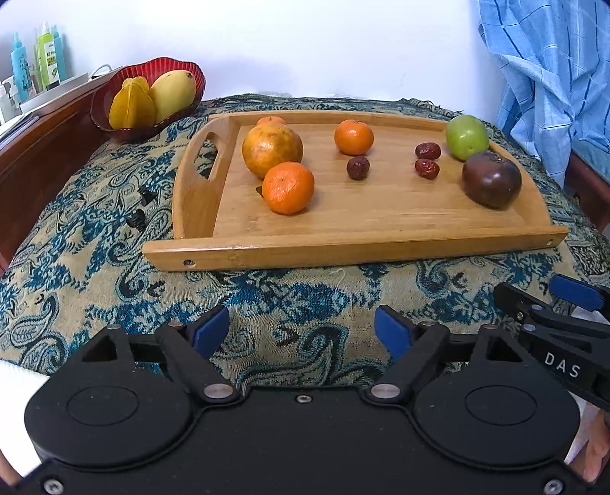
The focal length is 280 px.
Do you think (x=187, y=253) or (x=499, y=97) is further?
(x=499, y=97)

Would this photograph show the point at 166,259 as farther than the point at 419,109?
No

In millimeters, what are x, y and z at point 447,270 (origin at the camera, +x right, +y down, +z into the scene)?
(107, 22, 192)

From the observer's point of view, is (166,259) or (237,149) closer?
(166,259)

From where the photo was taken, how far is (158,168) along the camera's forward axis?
283mm

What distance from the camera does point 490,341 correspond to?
79mm

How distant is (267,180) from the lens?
0.678 feet

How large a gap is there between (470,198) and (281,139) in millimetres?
192

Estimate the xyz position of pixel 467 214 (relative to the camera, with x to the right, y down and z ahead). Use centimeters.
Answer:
(15.0, -2.4, 23.0)

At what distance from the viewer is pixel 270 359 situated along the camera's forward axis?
0.15m

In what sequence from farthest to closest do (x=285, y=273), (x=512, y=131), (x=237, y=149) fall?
(x=512, y=131), (x=237, y=149), (x=285, y=273)

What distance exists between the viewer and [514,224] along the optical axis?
0.22 meters

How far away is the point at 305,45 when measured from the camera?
534 mm

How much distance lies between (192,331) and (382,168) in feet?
0.79

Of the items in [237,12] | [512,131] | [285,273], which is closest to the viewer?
[285,273]

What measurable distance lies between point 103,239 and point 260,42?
549 mm

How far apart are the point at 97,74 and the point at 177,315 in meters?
0.70

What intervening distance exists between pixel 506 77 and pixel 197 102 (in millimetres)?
740

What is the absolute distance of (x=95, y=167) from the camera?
1.082ft

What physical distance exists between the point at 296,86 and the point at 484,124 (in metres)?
0.43

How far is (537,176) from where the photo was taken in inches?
13.58

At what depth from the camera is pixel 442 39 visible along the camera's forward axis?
0.51m

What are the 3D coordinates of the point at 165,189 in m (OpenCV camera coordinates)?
(-0.134, -0.050, 0.250)
